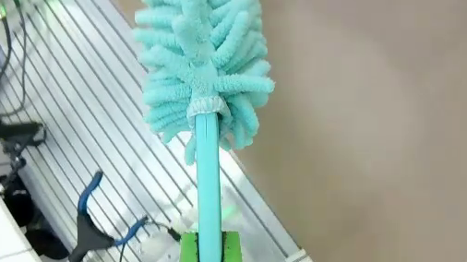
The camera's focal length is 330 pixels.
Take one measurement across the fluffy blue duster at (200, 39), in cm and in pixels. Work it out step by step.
Physical span: about 5.4 cm
Opposite edges: (144, 47), (261, 31)
Apparent span = sqrt((261 - 144)^2 + (47 - 31)^2) = 118 px
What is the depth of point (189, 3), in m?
0.129
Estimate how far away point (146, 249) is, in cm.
65.6
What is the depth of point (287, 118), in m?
0.394
